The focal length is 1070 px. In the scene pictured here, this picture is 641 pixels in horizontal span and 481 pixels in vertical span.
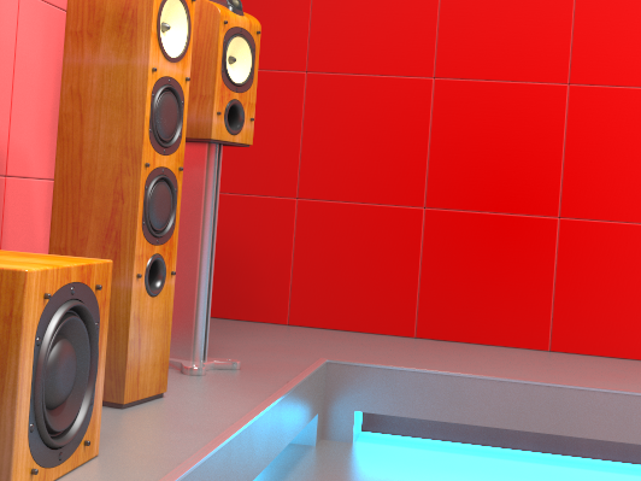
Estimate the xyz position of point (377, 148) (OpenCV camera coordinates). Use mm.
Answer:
(221, -356, 4147)

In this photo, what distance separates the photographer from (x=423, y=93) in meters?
4.11

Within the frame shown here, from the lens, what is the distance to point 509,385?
10.8 feet

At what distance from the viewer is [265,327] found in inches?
162

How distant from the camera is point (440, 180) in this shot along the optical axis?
411 centimetres

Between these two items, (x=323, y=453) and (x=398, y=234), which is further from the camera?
(x=398, y=234)

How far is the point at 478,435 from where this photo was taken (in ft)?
11.5

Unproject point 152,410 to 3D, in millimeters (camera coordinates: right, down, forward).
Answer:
(-378, 381, 2404)

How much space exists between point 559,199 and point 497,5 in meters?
0.77

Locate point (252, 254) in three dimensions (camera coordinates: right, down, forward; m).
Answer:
(-0.27, 0.06, 4.24)

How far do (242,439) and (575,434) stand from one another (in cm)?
133

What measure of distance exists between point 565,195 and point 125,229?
214 centimetres

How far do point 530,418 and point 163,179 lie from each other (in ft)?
4.78

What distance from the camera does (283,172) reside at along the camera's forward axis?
4.21m

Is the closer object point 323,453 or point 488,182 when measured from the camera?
point 323,453

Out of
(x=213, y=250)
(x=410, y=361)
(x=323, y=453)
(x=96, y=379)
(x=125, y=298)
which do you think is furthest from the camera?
(x=410, y=361)

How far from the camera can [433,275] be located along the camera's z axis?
162 inches

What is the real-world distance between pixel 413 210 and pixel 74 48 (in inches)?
77.5

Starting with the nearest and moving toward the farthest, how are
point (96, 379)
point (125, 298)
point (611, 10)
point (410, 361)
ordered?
1. point (96, 379)
2. point (125, 298)
3. point (410, 361)
4. point (611, 10)

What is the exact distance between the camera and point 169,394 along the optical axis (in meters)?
2.60

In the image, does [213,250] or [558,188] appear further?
[558,188]

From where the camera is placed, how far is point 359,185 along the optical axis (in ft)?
13.6

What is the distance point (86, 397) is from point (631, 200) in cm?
266
